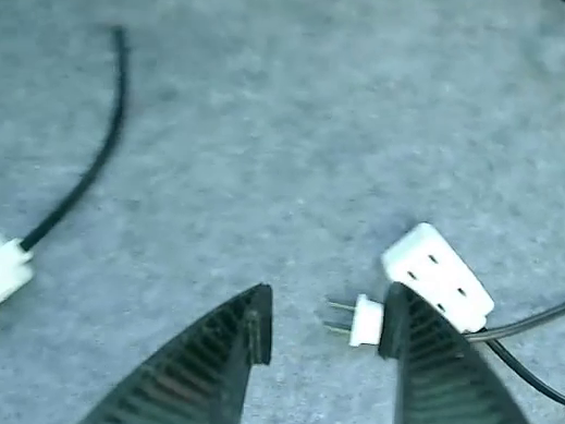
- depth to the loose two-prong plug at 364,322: 22.9 cm
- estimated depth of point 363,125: 21.8 cm
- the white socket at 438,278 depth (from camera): 21.8 cm
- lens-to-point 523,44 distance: 20.7 cm
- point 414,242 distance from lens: 21.4 cm
